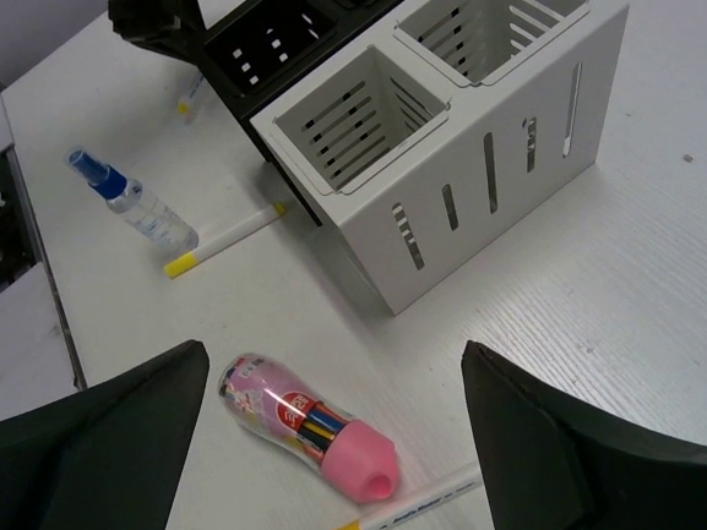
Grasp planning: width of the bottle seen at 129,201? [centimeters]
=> 2.9 centimeters.
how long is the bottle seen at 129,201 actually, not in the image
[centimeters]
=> 12.5 centimeters.
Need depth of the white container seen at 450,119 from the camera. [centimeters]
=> 24.6 centimeters.
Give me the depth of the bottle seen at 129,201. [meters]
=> 0.372 meters.
